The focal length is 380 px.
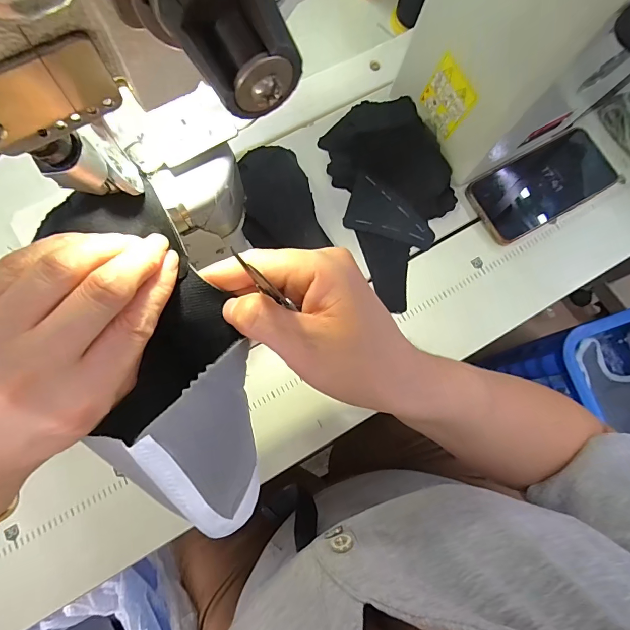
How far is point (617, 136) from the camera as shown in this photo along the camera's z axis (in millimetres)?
431

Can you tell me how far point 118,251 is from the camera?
17.5 centimetres

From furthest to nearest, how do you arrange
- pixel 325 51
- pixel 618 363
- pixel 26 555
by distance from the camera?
pixel 618 363 → pixel 325 51 → pixel 26 555

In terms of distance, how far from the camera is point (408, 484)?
40.8cm

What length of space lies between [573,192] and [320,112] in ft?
1.22

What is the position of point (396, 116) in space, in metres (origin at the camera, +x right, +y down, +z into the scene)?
(0.082, -0.199, 0.381)

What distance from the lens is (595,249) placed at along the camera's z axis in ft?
1.63

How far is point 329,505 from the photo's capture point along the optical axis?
40.5cm

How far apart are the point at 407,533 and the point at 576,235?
484 mm

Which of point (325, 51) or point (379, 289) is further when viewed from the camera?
point (325, 51)

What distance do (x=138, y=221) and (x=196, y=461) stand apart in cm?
12.8

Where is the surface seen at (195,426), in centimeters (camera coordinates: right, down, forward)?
(-5.9, 5.5, 18.9)

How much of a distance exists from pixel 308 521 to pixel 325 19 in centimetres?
58.8

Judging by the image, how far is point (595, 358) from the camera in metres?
0.82

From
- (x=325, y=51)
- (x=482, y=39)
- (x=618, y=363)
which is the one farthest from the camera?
(x=618, y=363)

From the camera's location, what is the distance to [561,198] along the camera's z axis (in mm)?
534

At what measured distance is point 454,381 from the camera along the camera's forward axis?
0.22m

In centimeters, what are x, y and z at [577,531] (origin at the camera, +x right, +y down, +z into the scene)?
(14.2, 11.7, 20.5)

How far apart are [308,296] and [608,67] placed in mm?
319

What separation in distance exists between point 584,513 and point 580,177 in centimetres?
45.6

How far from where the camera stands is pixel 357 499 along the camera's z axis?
40.1 centimetres

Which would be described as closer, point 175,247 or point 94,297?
point 94,297

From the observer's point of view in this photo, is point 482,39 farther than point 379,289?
No
